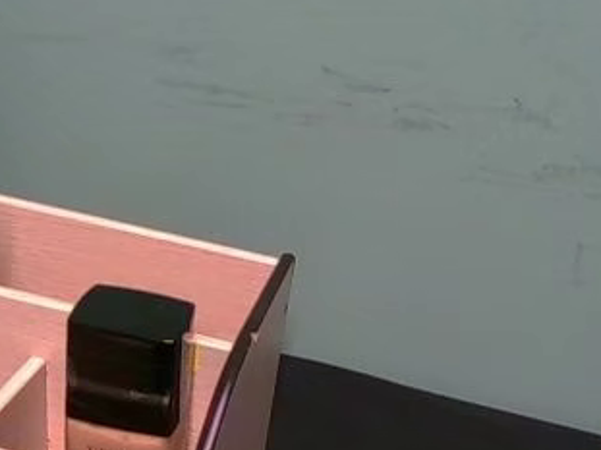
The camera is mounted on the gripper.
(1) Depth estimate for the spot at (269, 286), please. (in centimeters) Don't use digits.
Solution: thirty centimetres
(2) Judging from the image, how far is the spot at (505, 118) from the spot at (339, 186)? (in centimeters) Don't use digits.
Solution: ten centimetres
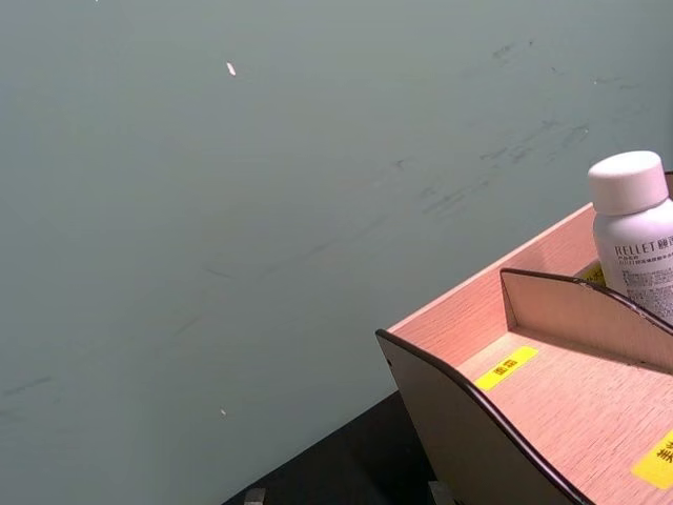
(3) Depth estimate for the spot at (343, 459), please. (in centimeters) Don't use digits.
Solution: thirty-eight centimetres
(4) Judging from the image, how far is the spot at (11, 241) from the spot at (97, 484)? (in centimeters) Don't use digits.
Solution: twenty-three centimetres
